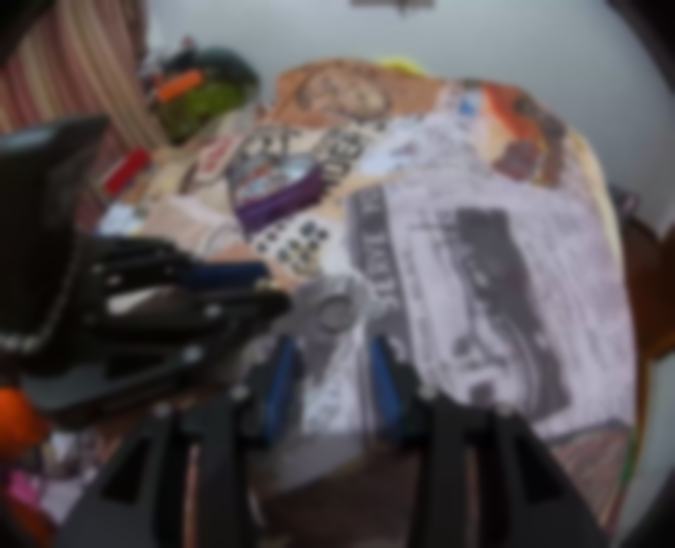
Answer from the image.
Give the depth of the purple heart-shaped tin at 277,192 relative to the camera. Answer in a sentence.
The camera is 22.6 centimetres from the purple heart-shaped tin at 277,192.
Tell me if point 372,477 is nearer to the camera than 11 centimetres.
yes
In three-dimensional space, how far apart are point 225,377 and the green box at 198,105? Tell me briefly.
Somewhere around 164.0 centimetres.
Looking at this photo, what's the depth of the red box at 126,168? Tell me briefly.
Looks like 85.2 centimetres.
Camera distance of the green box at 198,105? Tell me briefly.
Depth: 113.6 centimetres.
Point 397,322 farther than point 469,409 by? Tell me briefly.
6.7 centimetres farther.
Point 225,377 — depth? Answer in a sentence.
It's 11.8 centimetres away.
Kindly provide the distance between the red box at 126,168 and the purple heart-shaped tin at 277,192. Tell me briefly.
117.2 centimetres or so.
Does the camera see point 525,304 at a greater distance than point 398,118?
no
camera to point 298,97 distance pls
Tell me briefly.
About 48.7 centimetres.
